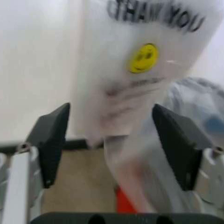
Taking depth into account, what's the distance between pixel 110,84 and pixel 36,12?
Answer: Approximately 19.1 centimeters.
how far between pixel 119,112 and pixel 66,74
Answer: It's about 16.5 centimeters.
Range to pixel 1,116?
Answer: The camera is 41.7 centimeters from pixel 1,116.
Depth estimate for pixel 66,74, please.
Answer: It's about 40.1 centimeters away.
What's the camera depth reading for pixel 36,12?
Answer: About 29.5 centimeters from the camera.
